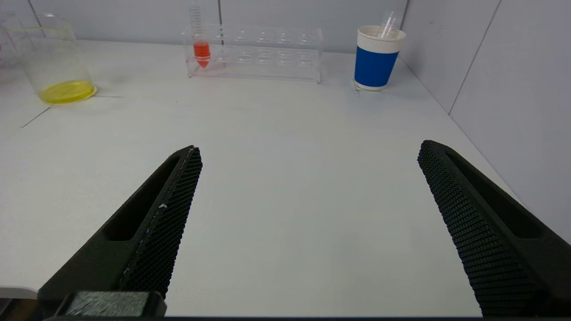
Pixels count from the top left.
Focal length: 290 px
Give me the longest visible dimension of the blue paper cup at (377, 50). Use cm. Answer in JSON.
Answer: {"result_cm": 10.8}
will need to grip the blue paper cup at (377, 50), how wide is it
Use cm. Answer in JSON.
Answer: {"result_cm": 6.3}
